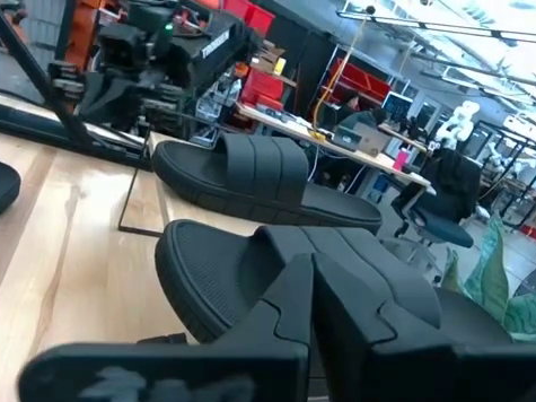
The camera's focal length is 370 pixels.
The strap @ (265, 158) has a width of 7.5 cm.
In camera coordinates, the slide @ (243, 178) has a depth of 32.5 cm.
